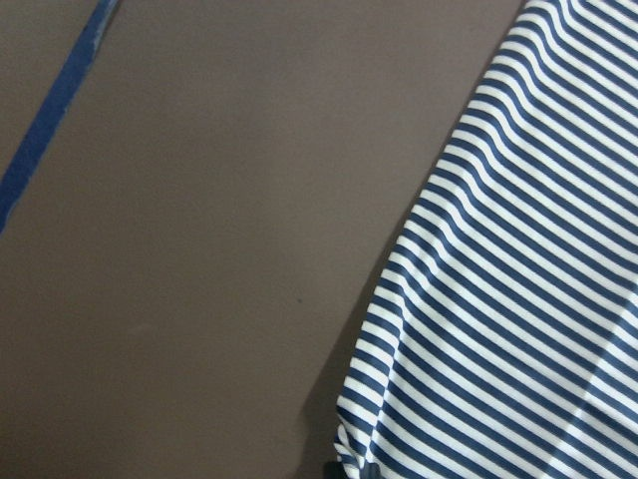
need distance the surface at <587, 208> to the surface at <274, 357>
About 12.6 centimeters, straight-line.
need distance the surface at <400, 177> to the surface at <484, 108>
About 4.0 centimeters, straight-line.
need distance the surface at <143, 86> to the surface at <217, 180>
About 4.7 centimeters, straight-line.
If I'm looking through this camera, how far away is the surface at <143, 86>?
Roughly 17.6 centimeters.
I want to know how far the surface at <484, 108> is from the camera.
Around 17.0 centimeters.
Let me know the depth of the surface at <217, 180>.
Roughly 17.2 centimeters from the viewpoint.
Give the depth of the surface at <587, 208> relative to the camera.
Roughly 16.9 centimeters from the viewpoint.
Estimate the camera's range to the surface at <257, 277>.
16.8 centimeters, roughly.
